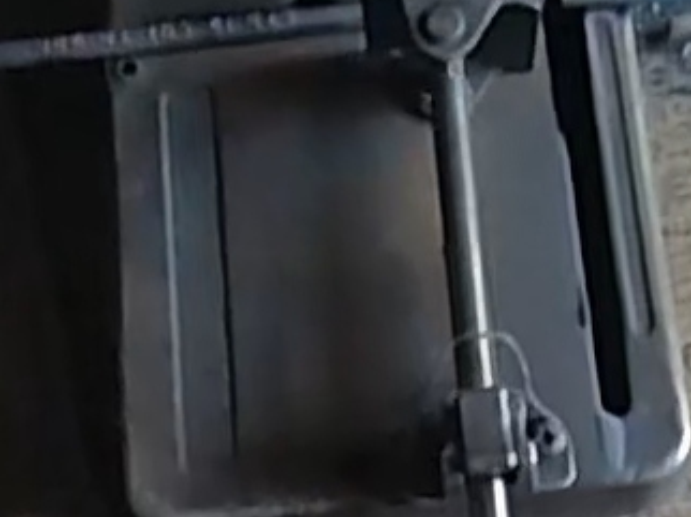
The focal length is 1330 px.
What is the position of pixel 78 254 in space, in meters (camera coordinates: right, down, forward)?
(-0.134, -0.001, 0.685)

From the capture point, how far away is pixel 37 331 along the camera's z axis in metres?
0.67

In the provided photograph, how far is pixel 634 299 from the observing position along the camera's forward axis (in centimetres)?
58.8

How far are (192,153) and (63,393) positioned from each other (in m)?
0.14

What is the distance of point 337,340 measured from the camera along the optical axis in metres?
0.60

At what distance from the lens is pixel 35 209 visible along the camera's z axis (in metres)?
0.70

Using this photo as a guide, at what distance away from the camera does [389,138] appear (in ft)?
2.10

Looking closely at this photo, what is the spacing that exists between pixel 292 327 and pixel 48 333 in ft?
0.46

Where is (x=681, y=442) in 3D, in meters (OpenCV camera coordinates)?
(0.146, 0.080, 0.566)

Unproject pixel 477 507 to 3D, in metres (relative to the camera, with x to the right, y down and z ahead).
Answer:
(0.054, 0.101, 0.530)

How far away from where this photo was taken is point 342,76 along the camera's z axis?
665 millimetres

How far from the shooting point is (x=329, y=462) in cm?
57.6

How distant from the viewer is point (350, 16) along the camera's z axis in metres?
0.63

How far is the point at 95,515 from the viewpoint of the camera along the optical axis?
64.1cm
